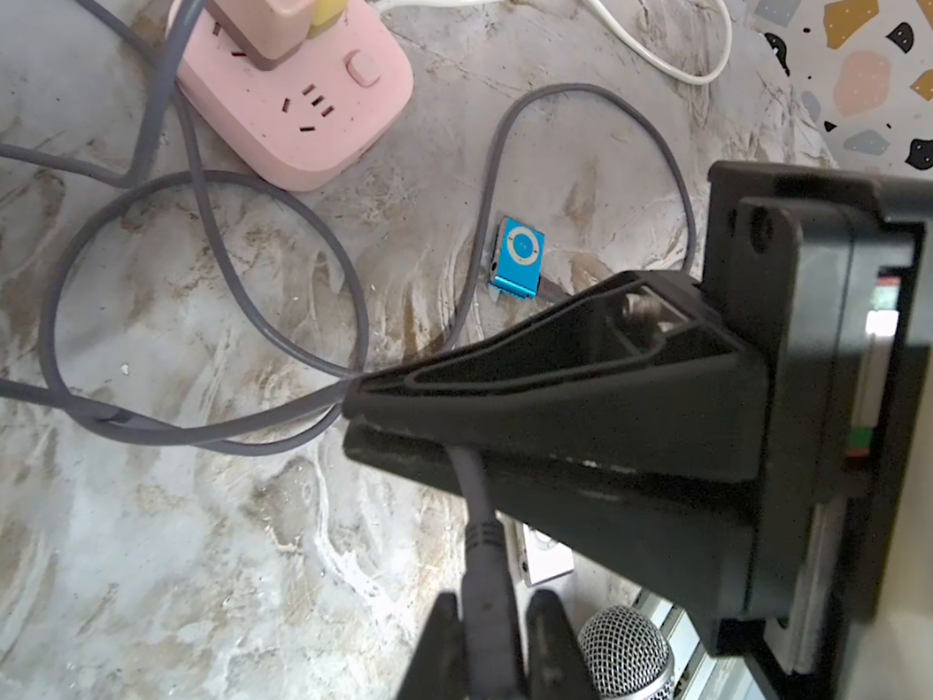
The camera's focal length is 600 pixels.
- What distance is the blue music player from the robot's fingertips in cm? A rough figure will do. Write numbers in words.
- twenty-six centimetres
- gripper to the pink power strip move?? left right up down fwd back
I need it in cm. A rough figure will do. Write numbers in words.
- left eight centimetres, up three centimetres, forward twenty-three centimetres
- How far back from the lens is the plug in cm? A rough figure will do. Write numbers in words.
- eight centimetres
